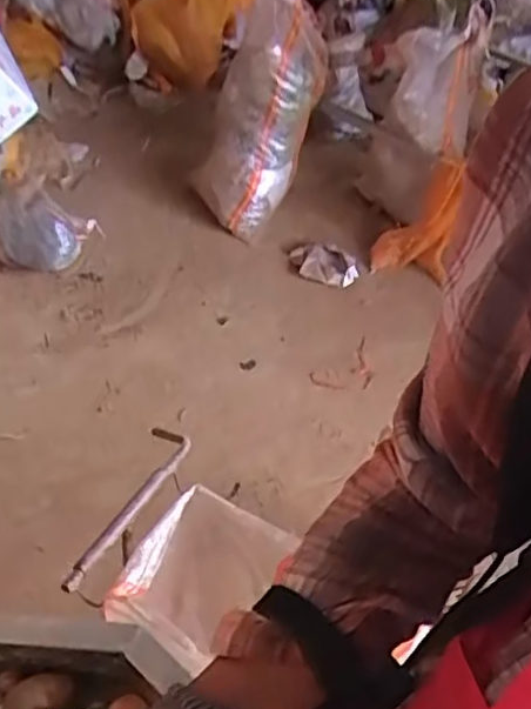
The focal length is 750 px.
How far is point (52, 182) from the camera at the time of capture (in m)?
1.47

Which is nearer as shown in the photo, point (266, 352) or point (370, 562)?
point (370, 562)

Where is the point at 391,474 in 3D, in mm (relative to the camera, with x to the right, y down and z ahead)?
(73, 69, 428)

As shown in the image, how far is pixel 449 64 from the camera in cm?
164.3

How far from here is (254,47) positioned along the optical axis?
1.43m

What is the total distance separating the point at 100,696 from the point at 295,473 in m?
0.95

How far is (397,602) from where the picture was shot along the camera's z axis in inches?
16.15

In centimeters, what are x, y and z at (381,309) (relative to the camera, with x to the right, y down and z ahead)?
(26.4, -10.1, 171.8)

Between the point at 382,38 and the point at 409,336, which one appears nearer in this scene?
the point at 409,336

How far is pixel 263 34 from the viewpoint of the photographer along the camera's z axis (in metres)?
1.45

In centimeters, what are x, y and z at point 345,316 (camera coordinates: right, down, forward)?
(18.0, -8.4, 168.3)

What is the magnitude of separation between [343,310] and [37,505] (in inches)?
30.36

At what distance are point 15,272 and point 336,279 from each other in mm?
698

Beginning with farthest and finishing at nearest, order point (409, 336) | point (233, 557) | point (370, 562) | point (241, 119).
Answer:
point (409, 336)
point (241, 119)
point (233, 557)
point (370, 562)

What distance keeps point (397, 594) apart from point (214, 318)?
4.078ft

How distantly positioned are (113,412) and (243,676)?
1.08 metres

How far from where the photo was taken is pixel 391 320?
5.581ft

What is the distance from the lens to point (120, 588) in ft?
2.32

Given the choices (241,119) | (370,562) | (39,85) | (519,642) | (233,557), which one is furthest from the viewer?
(241,119)

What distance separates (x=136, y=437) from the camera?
144.4 centimetres

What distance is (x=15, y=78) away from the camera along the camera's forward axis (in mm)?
1192

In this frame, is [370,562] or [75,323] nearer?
[370,562]

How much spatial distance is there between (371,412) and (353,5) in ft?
4.19
